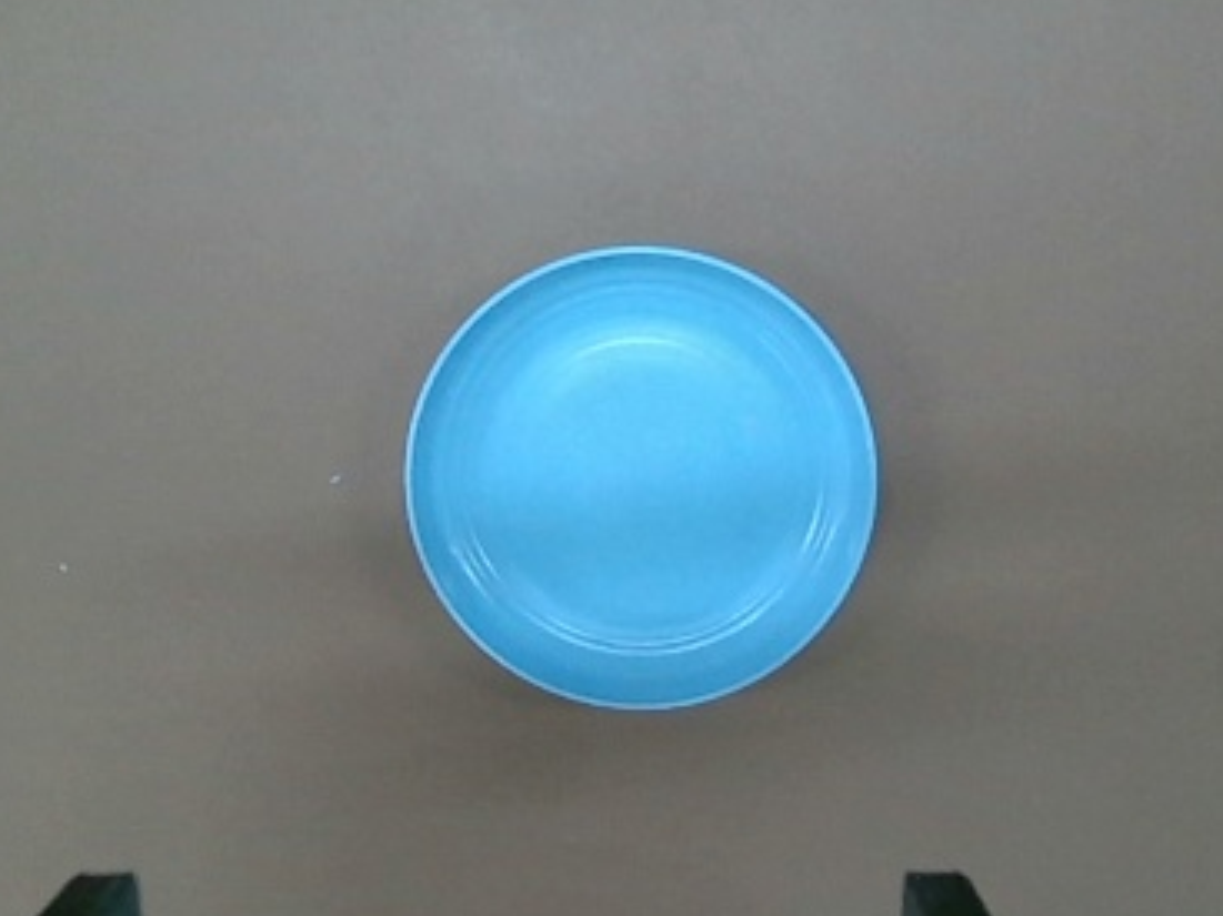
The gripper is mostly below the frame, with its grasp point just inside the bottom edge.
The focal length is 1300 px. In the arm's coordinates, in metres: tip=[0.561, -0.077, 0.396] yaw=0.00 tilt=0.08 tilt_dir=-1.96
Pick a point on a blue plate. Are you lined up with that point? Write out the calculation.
Blue plate: pixel (644, 458)
Going straight down, the gripper lands at: (610, 411)
Gap right in the image ≈ 0.014 m
Gap up in the image ≈ -0.020 m
Image right, in the arm's axes = (cos(yaw), sin(yaw)) = (cos(0.00), sin(0.00)) = (1.000, 0.000)
Image up, in the arm's axes = (-sin(yaw), cos(yaw)) = (0.000, 1.000)
Move = gap right × image right + gap up × image up = 0.014 × (1.000, 0.000) + (-0.020) × (0.000, 1.000) = (0.014, -0.020) m
Target = tip + move = (0.561, -0.077) + (0.014, -0.020) = (0.575, -0.097) m
Length of the move = √(0.014² + (-0.020)²) = 0.024 m
Lined up (within 0.02 m)? 0.024 ≥ 0.02, so no
